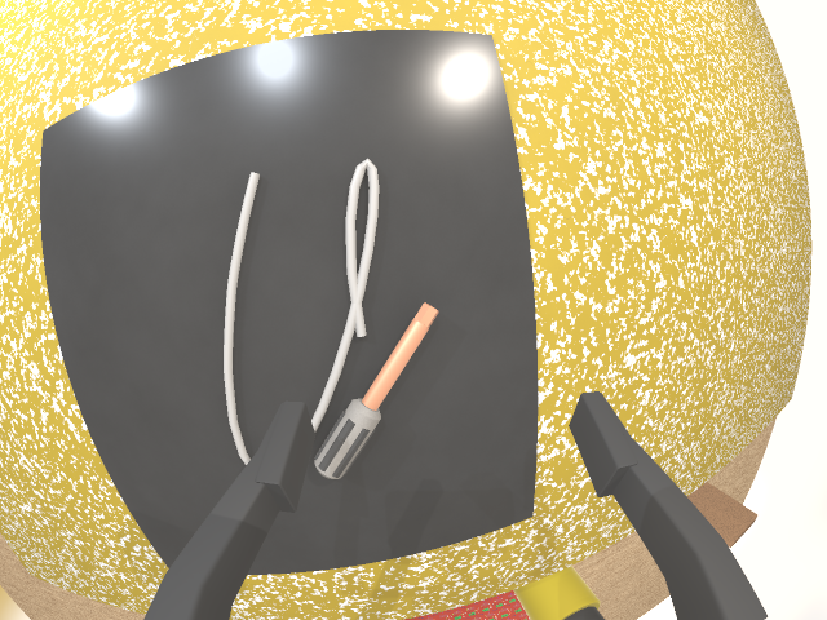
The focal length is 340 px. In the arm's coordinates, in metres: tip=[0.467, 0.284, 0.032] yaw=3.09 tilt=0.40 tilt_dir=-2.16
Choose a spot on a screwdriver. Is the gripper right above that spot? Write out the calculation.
Screwdriver: at (366, 408)
Going straight down, the gripper lands at: (406, 359)
Gap right in the image ≈ -0.025 m
Gap up in the image ≈ -0.020 m
Image right, in the arm's axes = (cos(yaw), sin(yaw)) = (cos(3.09), sin(3.09)) = (-0.999, 0.052)
Image up, in the arm's axes = (-sin(yaw), cos(yaw)) = (-0.052, -0.999)
Move = gap right × image right + gap up × image up = -0.025 × (-0.999, 0.052) + (-0.020) × (-0.052, -0.999) = (0.026, 0.019) m
New position = tip + move = (0.467, 0.284) + (0.026, 0.019) = (0.493, 0.303) m
Distance to move = √(0.026² + 0.019²) = 0.032 m
Lined up (within 0.02 m)? 0.032 ≥ 0.02, so no
